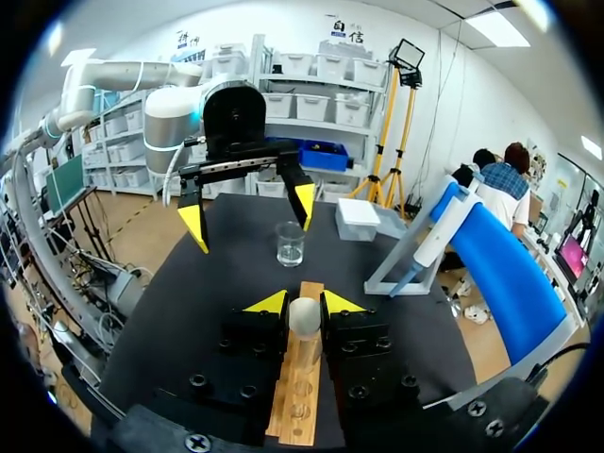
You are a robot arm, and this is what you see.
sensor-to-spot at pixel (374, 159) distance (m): 1.95
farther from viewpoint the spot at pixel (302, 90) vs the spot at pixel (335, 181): spot at pixel (335, 181)
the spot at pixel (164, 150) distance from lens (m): 0.27
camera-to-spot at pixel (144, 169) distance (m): 2.12
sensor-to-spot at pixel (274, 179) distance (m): 2.07
